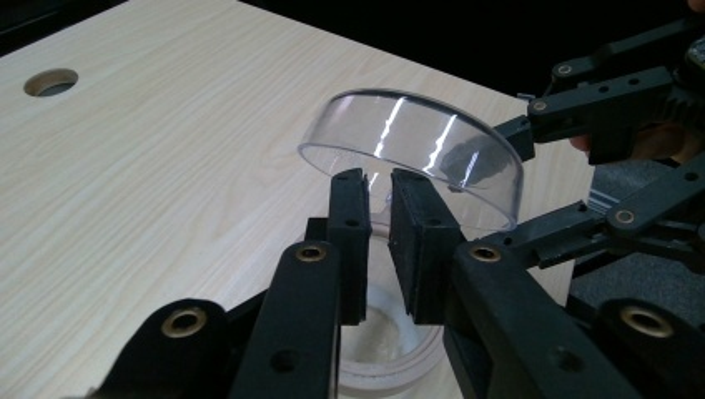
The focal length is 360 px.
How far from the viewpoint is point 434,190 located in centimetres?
10.2

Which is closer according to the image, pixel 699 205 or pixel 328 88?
pixel 699 205

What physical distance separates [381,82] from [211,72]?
0.614 ft

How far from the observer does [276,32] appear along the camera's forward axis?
1.486 feet

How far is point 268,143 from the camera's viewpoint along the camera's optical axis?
1.094ft

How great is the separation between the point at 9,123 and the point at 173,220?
0.207 m

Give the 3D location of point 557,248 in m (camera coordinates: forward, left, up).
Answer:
(0.134, -0.076, -0.018)

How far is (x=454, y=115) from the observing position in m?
0.112

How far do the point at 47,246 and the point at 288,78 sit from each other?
26.2 centimetres

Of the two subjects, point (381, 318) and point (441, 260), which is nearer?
point (441, 260)

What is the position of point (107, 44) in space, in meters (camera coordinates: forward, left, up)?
(0.419, 0.288, 0.183)

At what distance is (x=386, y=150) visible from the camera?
0.106 metres

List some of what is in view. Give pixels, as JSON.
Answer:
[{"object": "clear domed lid", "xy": [416, 153]}]

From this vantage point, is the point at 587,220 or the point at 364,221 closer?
the point at 364,221

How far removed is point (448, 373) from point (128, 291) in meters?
0.216

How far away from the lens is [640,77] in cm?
14.5

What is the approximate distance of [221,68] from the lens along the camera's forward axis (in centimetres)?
39.9

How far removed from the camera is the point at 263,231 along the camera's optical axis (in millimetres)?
276
